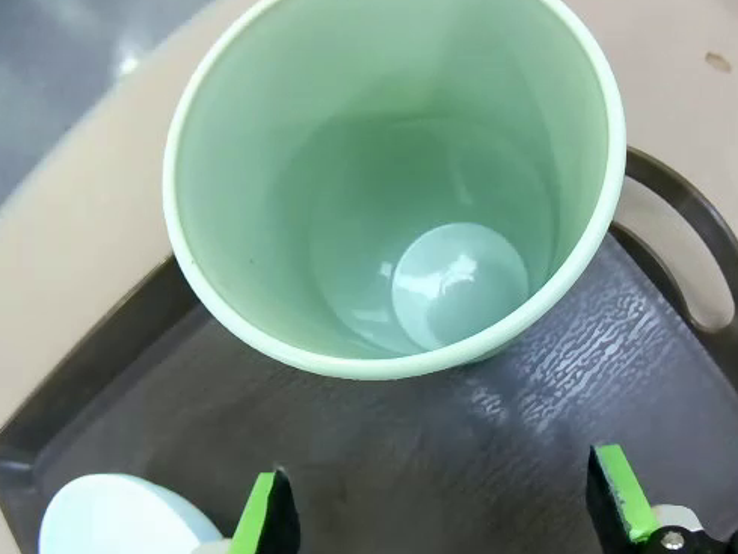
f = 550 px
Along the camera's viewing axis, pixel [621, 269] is 22.6 centimeters out.
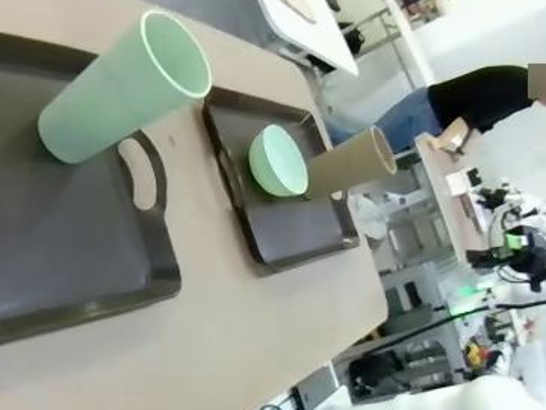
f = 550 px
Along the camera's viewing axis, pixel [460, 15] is 418.2 centimeters out.
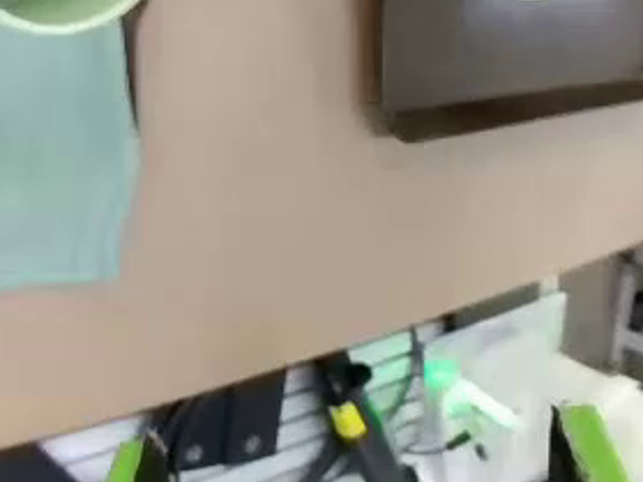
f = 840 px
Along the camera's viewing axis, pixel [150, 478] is 13.1 centimeters out.
